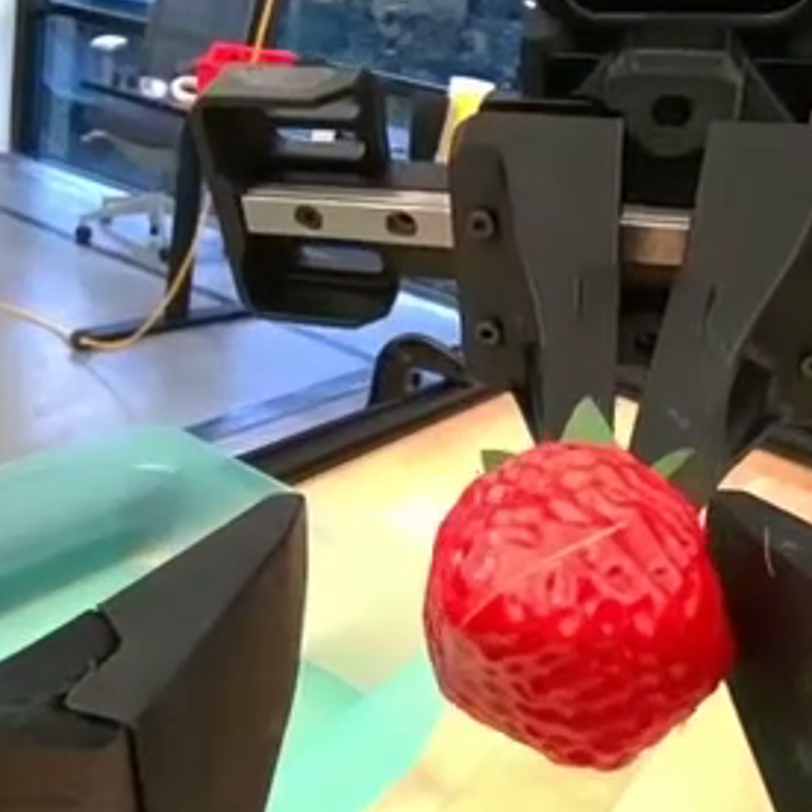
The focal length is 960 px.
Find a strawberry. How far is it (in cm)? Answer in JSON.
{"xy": [575, 622], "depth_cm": 8.8}
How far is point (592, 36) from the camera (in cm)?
17.3
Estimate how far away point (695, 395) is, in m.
0.14
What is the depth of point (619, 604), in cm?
8.9
